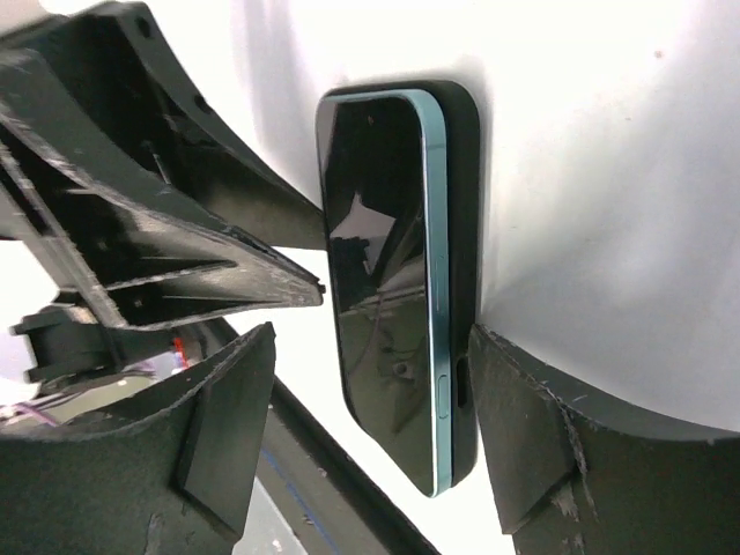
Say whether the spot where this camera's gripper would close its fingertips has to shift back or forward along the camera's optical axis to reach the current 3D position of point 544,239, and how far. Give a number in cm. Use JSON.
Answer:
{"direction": "back", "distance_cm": 2.4}

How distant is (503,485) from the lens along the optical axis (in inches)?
4.22

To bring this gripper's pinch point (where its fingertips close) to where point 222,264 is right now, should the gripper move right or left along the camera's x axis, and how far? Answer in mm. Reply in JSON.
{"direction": "left", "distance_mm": 56}

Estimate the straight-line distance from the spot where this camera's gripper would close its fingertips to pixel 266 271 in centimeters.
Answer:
4.9

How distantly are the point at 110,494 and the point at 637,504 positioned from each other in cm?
6.8

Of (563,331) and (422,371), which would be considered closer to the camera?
(563,331)

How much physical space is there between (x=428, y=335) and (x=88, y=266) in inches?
4.74

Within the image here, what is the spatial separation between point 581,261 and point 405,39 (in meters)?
0.090

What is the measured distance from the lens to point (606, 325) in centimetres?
11.7

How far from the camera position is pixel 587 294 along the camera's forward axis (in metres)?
0.119

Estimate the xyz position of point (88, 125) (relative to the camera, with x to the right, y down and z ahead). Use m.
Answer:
(-0.089, -0.048, 0.139)

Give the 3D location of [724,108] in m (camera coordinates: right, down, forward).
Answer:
(0.067, -0.033, 0.086)

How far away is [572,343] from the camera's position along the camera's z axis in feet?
0.416

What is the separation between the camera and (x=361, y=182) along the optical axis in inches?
6.15

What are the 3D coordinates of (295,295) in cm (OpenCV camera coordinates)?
(-3.1, 0.6, 17.7)

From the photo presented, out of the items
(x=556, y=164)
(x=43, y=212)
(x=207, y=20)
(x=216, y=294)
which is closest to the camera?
(x=556, y=164)

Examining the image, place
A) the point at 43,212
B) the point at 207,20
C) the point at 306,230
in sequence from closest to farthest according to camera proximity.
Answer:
the point at 43,212
the point at 306,230
the point at 207,20

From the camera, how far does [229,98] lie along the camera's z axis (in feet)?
0.868

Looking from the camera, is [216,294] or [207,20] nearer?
[216,294]

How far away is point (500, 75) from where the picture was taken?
0.122 m

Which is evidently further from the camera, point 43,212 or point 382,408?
point 382,408

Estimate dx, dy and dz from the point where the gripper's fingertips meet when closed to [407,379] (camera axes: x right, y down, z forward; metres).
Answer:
(0.013, 0.019, 0.014)

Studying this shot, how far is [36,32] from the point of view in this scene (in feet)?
0.481

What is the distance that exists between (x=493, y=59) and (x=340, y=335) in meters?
0.122

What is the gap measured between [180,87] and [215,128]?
0.065ft

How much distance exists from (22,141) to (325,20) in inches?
4.42

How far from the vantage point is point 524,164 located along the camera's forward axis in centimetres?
12.4
